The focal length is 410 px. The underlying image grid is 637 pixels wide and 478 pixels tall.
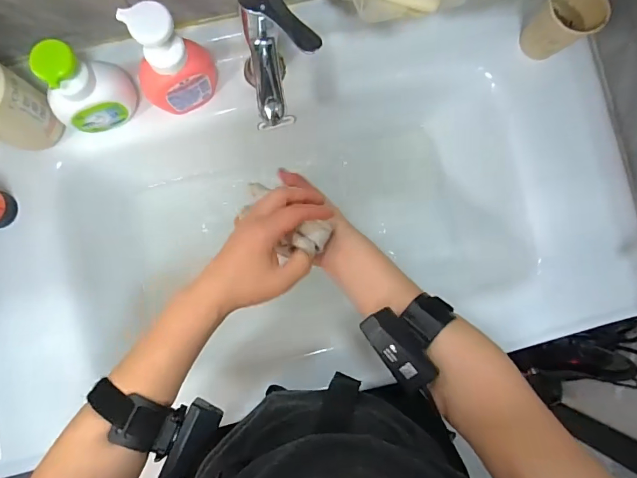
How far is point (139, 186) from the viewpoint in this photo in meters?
0.599

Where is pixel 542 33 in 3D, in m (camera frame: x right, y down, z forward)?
(0.285, -0.264, 0.538)

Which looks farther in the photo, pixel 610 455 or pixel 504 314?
pixel 610 455

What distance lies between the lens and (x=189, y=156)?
0.622 m

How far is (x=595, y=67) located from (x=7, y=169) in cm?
80.6

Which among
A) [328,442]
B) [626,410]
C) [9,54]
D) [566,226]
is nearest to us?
[328,442]

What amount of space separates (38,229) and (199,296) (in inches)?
13.22

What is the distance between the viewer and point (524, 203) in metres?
0.599

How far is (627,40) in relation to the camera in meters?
0.542

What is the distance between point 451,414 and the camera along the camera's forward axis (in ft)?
1.172

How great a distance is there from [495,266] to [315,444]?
0.391 m

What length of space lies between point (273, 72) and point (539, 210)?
16.23 inches

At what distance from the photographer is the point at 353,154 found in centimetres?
67.0

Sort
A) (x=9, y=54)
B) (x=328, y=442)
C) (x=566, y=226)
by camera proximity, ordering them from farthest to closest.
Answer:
(x=566, y=226) → (x=9, y=54) → (x=328, y=442)

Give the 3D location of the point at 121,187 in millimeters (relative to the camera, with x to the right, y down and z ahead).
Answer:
(-290, -75, 581)

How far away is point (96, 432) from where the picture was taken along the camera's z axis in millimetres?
293

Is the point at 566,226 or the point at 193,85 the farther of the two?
the point at 566,226

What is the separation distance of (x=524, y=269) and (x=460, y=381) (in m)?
0.308

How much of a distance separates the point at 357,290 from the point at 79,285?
1.307ft

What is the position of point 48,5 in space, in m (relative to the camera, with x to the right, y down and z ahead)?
(-0.291, -0.252, 0.421)

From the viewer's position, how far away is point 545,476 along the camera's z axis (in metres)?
0.268

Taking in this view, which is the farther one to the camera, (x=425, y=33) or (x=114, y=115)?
(x=425, y=33)

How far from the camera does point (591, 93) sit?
0.586 meters
